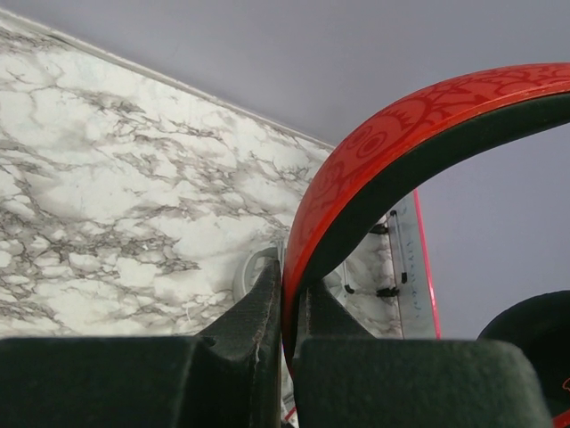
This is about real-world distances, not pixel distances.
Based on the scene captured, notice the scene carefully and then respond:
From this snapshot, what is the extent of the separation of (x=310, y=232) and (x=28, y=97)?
0.62 meters

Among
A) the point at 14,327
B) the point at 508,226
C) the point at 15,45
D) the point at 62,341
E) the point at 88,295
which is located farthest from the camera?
the point at 508,226

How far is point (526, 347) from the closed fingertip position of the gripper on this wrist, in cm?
11.4

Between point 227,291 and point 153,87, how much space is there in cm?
37.8

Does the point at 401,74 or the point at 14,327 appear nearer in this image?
the point at 14,327

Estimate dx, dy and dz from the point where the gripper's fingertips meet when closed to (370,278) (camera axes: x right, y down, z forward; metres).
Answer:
(0.191, 0.127, 0.721)

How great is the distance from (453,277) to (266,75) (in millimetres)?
624

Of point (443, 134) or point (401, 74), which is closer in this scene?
point (443, 134)

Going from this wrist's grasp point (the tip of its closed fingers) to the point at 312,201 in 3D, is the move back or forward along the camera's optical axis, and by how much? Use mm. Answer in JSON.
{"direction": "back", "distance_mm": 39}

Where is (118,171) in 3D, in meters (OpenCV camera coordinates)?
(-0.255, -0.065, 0.610)

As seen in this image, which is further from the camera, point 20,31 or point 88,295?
point 20,31

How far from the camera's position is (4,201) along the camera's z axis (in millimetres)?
512

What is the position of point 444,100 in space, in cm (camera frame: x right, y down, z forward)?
(4.0, -2.8, 9.4)

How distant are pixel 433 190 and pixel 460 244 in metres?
0.17

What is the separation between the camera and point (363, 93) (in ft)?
2.53

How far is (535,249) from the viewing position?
0.75 m

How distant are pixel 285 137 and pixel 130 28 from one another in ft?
1.16

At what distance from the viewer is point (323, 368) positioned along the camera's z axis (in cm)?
3.1

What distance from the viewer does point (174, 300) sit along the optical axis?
1.958ft

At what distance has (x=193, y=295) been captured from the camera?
618mm

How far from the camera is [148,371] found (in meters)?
0.03

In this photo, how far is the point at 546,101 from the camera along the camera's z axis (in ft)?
0.28

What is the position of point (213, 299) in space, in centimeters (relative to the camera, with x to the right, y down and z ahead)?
(-11.5, 13.8, 63.5)

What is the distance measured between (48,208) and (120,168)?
0.386 feet

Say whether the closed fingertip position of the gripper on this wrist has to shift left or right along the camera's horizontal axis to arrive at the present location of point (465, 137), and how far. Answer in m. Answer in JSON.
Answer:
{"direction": "right", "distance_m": 0.039}

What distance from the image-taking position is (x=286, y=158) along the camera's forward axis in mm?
834

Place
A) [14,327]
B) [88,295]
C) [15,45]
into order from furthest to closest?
[15,45], [88,295], [14,327]
